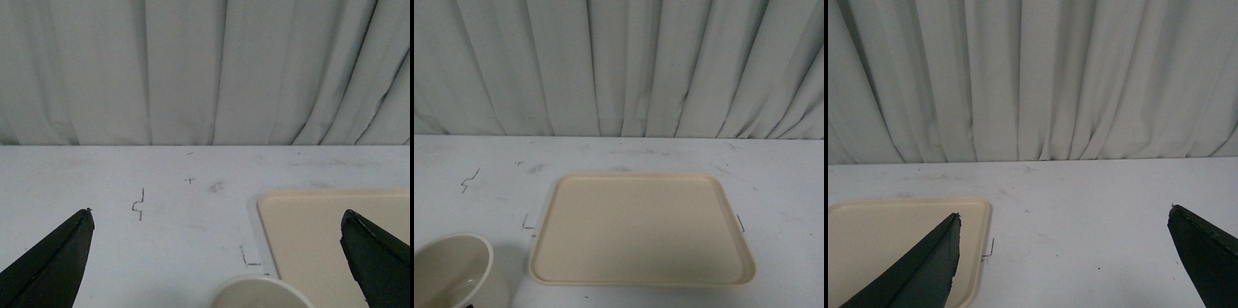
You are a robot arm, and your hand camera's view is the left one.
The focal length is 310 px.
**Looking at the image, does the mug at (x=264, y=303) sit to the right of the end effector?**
Yep

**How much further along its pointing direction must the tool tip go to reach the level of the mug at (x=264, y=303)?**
8.9 cm

